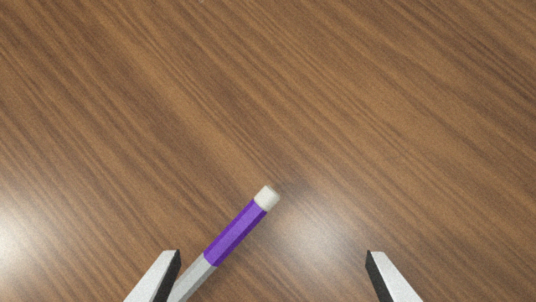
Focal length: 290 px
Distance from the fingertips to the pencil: 0.9 in.
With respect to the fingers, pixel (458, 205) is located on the right.
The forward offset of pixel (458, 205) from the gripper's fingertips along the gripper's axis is 0.8 in.
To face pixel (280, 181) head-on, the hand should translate 0.1 in to the right and 0.7 in up.
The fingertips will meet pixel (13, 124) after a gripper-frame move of 5.4 in to the left, 1.5 in up and 2.1 in forward.
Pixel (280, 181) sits 5.4 in from the camera.
